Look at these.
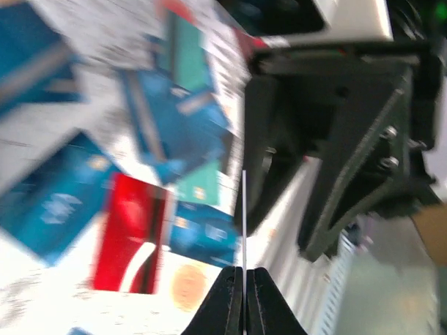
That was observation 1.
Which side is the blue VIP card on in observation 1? left
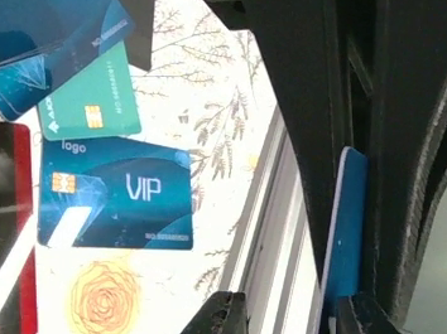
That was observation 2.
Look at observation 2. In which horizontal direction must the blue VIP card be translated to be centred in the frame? right
